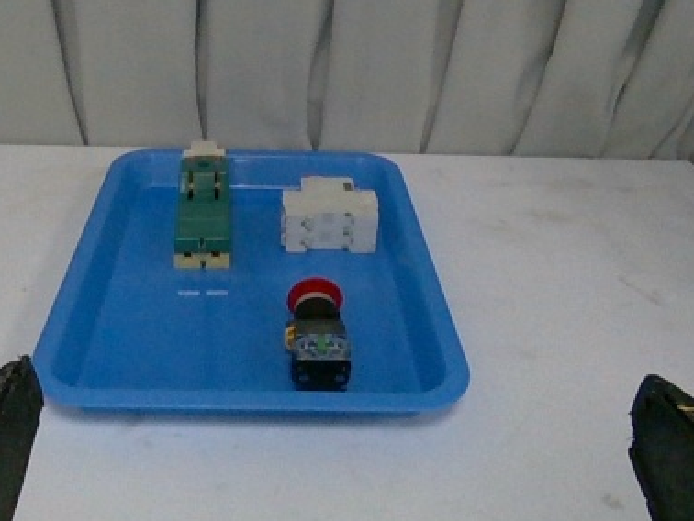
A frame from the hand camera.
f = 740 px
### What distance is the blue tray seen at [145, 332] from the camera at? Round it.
Roughly 20 inches.

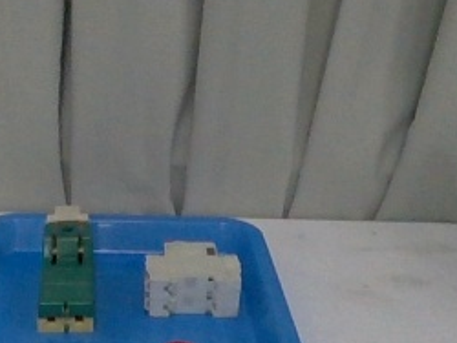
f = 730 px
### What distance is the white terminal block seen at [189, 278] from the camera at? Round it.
Roughly 23 inches.

